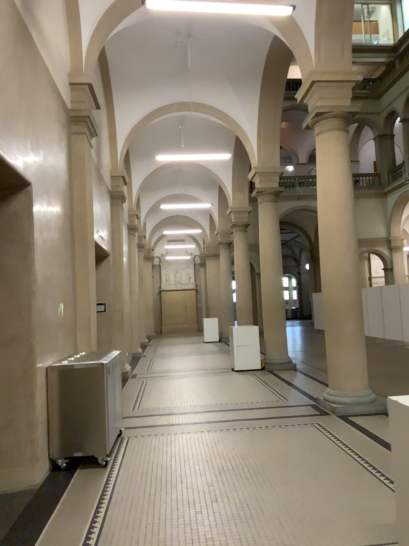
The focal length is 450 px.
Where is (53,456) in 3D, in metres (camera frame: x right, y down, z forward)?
(-1.45, 1.77, 4.33)

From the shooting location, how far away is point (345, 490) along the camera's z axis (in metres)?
3.54

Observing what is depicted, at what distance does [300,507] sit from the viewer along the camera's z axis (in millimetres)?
3305

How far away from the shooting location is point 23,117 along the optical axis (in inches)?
154

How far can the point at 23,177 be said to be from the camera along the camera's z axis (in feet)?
13.2

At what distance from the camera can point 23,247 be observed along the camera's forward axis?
413cm

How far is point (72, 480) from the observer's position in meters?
4.03

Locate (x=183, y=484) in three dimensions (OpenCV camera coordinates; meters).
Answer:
(-0.19, 1.79, 3.82)

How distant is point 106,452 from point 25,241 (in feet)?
7.29

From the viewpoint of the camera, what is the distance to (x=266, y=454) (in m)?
4.42

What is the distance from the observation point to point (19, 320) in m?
4.07

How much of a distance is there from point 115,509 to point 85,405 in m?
1.22

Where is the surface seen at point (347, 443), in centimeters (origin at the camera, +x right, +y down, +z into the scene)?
(145, 176, 462)

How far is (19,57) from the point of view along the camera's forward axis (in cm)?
386

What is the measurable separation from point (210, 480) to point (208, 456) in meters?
0.55
